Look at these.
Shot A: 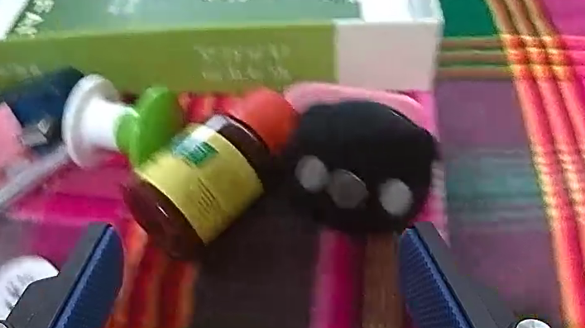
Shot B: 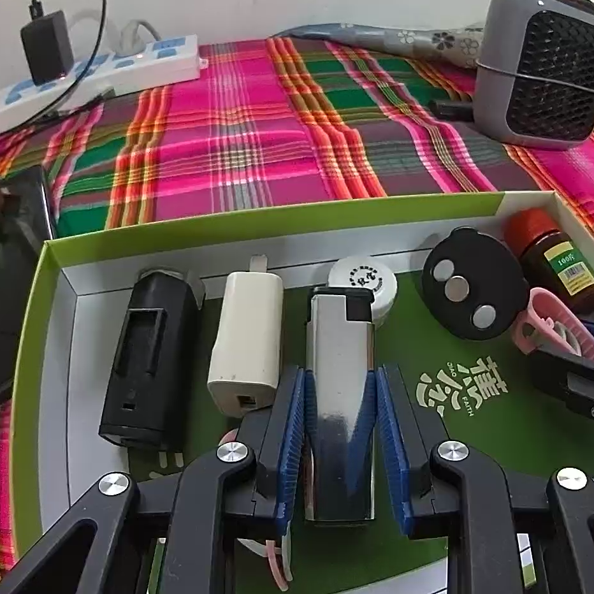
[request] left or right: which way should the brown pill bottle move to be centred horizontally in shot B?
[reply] left
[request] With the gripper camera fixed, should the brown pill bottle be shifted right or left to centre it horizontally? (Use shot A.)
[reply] right
